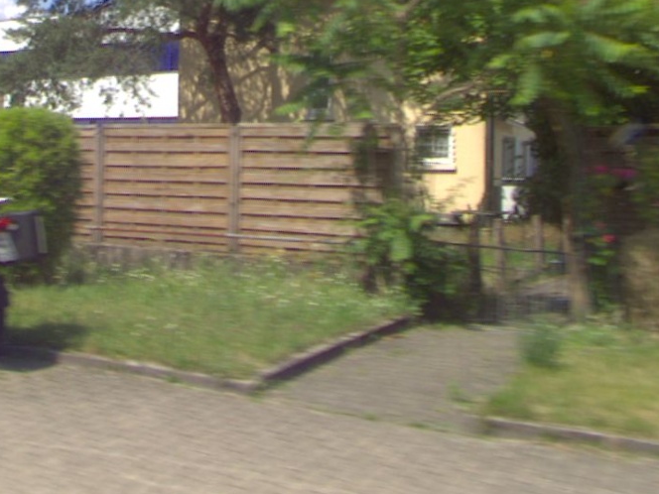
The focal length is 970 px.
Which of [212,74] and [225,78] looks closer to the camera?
[212,74]

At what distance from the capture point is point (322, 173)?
10.8 m

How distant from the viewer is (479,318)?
1016cm

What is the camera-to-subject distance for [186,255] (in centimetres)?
1110

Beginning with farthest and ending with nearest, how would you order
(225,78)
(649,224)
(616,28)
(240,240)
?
(225,78) → (240,240) → (649,224) → (616,28)

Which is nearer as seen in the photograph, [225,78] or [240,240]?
[240,240]

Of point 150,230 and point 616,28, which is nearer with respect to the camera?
point 616,28

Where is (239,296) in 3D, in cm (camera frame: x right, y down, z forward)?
(-84, 44, 912)

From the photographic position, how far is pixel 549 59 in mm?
8351

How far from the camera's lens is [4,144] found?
355 inches

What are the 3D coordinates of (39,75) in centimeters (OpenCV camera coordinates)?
(-720, -405, 2337)

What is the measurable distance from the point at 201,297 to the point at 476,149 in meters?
16.8

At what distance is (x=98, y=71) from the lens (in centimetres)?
2102

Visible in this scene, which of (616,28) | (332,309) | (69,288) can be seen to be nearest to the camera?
(616,28)

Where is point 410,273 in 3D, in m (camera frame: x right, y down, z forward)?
(0.68, 0.22, 9.31)

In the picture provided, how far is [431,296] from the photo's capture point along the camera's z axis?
33.0 ft

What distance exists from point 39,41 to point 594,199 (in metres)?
16.4

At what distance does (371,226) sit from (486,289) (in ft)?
8.47

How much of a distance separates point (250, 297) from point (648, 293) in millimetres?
3170

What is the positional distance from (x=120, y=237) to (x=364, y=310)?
13.9 ft

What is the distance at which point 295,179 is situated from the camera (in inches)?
411

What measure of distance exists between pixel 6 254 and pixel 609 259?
5.15 m

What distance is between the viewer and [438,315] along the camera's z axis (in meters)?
10.1
